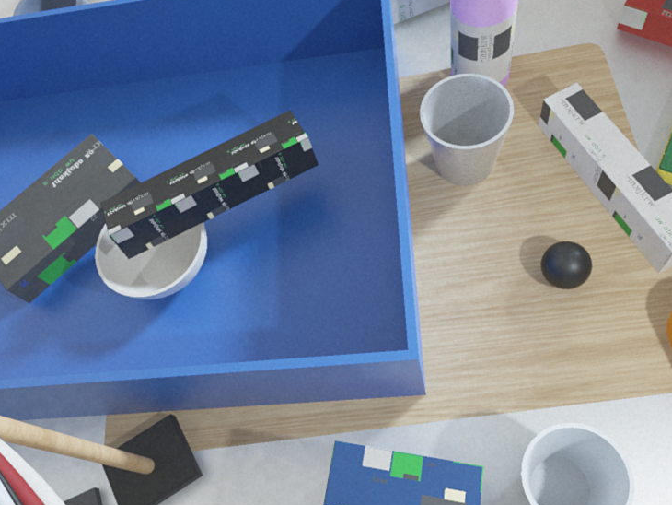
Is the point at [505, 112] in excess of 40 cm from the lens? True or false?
True
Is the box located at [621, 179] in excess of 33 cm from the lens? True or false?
True
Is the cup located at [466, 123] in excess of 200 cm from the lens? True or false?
False
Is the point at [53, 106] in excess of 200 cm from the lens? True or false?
False
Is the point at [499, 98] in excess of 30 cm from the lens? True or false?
True
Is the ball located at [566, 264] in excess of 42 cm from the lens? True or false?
True
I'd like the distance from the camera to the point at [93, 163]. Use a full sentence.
Relative to the camera, the point at [93, 163] sits at a depth of 67.2 cm.
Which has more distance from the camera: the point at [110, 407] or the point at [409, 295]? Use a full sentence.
Between the point at [409, 295] and the point at [110, 407], the one lying at greater depth is the point at [110, 407].
